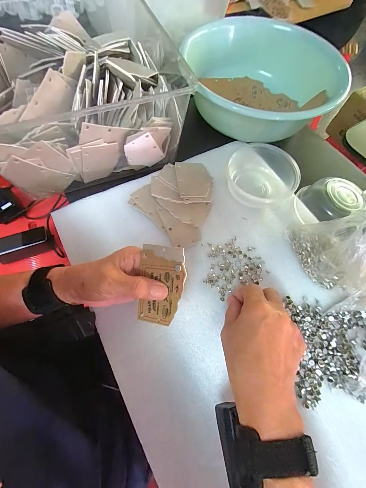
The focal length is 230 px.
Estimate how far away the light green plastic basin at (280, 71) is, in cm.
44.0
